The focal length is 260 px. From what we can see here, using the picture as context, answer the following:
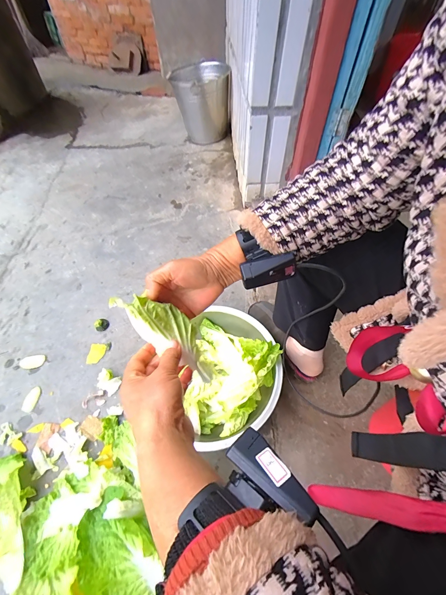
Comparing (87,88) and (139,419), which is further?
(87,88)

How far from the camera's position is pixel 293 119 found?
2.814 feet

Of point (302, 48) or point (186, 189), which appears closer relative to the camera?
point (302, 48)

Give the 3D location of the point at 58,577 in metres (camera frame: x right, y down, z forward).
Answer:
(-0.302, 0.514, 0.484)

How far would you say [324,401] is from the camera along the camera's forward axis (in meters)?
0.651

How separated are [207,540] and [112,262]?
988 millimetres

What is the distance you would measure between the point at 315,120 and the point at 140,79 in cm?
198.5

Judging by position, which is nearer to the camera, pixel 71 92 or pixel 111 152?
pixel 111 152

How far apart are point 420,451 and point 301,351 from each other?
38.1cm

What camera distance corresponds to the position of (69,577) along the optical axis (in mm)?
470

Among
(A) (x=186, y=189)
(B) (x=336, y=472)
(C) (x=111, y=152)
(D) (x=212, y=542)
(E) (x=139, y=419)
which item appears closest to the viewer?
(D) (x=212, y=542)

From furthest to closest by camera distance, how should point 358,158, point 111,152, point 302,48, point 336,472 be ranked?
point 111,152 → point 302,48 → point 336,472 → point 358,158

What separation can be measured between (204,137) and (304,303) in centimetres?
136.1

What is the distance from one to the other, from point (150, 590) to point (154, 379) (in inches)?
19.08

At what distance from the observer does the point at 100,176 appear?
1.388 meters

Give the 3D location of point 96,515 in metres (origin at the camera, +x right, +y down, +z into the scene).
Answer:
(-0.250, 0.431, 0.522)

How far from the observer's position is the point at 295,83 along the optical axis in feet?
2.563

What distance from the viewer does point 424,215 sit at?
20.9cm

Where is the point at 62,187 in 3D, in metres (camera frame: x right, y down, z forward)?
(-0.811, -0.556, 1.331)

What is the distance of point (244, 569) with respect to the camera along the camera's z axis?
12.6 centimetres

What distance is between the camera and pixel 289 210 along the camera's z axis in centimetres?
32.5

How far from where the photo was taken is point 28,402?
694mm

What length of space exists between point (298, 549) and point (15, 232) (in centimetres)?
143.6
